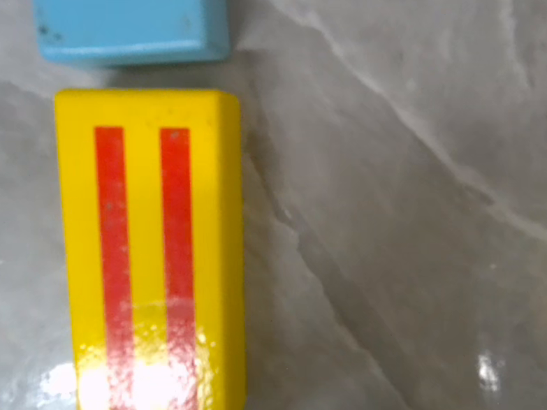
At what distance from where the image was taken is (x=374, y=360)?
0.094 m

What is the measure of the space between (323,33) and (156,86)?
3.3 centimetres

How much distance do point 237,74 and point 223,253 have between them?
3.2cm

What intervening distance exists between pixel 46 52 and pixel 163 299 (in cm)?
4.3

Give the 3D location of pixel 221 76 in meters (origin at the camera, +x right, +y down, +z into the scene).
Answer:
(-0.009, -0.023, 0.092)

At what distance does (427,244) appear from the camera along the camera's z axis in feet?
0.293

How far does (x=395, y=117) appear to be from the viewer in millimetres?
87

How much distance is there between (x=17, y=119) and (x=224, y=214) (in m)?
0.048

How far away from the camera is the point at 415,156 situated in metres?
0.087

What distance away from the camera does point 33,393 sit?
107 mm

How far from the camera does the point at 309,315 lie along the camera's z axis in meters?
0.095

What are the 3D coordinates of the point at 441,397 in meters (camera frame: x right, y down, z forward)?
(0.035, 0.037, 0.093)

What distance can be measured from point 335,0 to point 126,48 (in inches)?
1.47

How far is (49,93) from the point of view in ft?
0.320

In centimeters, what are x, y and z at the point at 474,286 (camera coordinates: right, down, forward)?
(4.0, 1.5, 8.9)

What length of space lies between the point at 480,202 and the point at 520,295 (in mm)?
19

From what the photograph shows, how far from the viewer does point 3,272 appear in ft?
0.342

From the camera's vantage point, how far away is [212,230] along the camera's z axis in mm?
82
